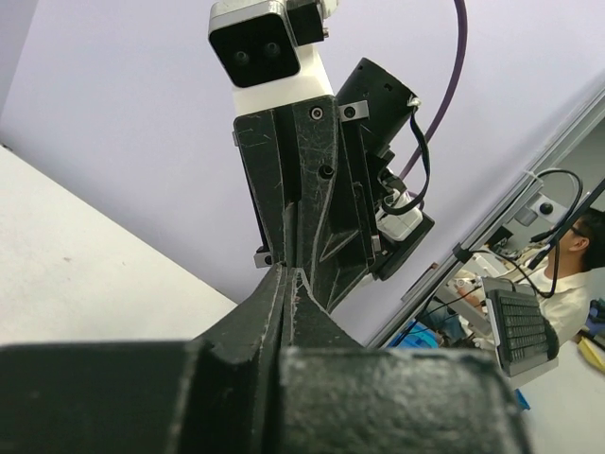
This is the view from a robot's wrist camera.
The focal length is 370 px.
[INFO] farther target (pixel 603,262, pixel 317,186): pixel 603,262
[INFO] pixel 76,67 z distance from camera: 79.4 centimetres
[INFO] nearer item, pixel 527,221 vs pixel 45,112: pixel 527,221
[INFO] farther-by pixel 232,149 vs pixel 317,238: 63.6 centimetres
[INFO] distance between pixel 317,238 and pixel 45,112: 93.0 centimetres
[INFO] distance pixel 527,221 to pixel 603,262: 94.5 centimetres
